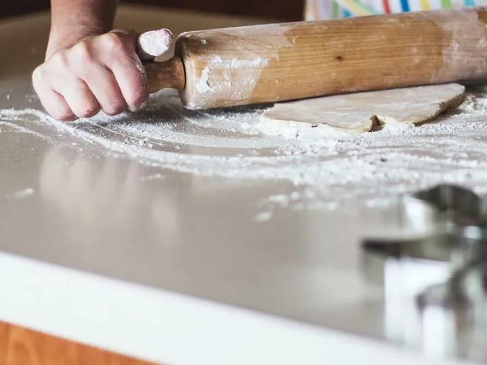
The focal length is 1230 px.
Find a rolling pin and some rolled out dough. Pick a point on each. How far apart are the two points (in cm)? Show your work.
Rolling pin: pixel (336, 56), depth ~ 97.6 cm
Rolled out dough: pixel (368, 107), depth ~ 95.7 cm
Offset in the image plane ~ 4.8 cm
Depth offset = 97.6 - 95.7 = 1.9 cm
Total distance = sqrt(offset in the image plane**2 + depth offset**2) = sqrt(4.8**2 + 1.9**2) = 5.2 cm
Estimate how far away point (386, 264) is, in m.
0.703
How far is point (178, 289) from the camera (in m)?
0.693
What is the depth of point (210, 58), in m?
0.947
